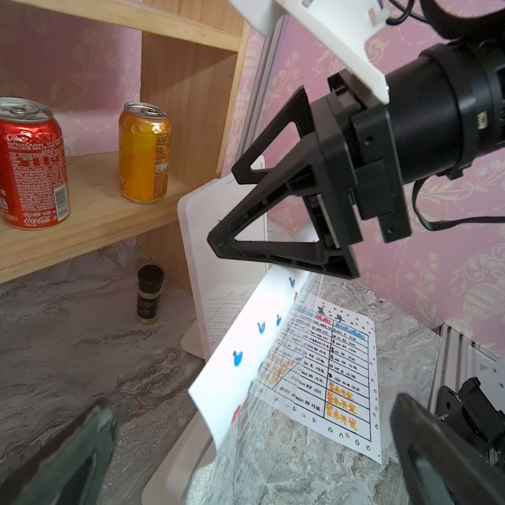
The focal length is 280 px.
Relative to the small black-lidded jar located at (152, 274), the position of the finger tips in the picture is lower.
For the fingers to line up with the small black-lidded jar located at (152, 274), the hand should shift 6.6 inches left.
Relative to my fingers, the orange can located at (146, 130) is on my left.
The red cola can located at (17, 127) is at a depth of 9.9 inches.
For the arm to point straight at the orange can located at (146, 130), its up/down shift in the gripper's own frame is 2.0 inches up.
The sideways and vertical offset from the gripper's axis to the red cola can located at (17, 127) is 8.3 inches left and 2.5 inches up.
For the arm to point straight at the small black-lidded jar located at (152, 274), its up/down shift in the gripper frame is 6.2 inches down.
